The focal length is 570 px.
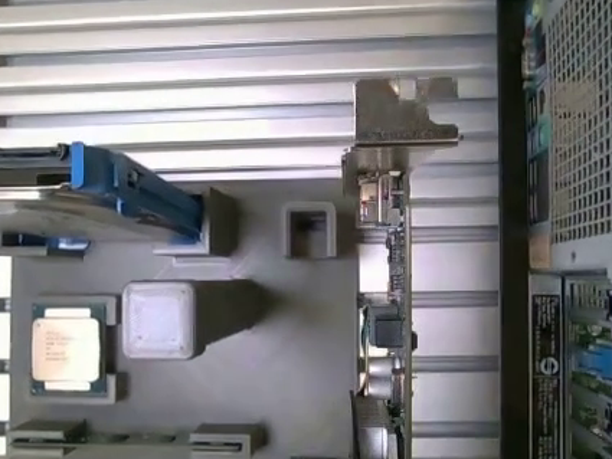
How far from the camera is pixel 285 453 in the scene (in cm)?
33.1

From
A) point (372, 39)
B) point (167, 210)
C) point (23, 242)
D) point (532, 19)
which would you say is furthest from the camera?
point (372, 39)

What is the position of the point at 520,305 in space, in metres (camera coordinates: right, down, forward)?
(0.122, 0.044, 0.315)

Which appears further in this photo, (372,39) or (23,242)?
(372,39)

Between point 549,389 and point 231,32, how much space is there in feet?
0.95

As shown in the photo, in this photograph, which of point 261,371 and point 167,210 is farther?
point 261,371

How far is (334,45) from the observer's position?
35.8 cm

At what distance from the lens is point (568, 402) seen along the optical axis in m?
0.30

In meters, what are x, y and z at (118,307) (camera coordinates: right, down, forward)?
(-0.112, 0.047, 0.342)

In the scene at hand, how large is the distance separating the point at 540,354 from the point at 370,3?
0.23 meters

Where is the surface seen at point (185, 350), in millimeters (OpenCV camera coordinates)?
(-43, 43, 203)

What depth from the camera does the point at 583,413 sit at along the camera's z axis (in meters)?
0.28

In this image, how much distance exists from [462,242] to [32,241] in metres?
0.25

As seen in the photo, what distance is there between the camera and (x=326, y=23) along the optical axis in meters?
0.36

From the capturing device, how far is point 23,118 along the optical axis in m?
0.38

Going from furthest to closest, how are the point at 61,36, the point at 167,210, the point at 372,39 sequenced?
the point at 61,36, the point at 372,39, the point at 167,210

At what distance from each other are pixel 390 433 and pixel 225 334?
147 millimetres

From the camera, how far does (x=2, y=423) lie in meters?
0.36

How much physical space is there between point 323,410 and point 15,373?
0.631 feet

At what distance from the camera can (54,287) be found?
0.36 meters

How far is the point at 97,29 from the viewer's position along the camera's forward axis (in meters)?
0.38

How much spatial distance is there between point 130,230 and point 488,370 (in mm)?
217

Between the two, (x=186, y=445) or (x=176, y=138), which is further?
(x=176, y=138)
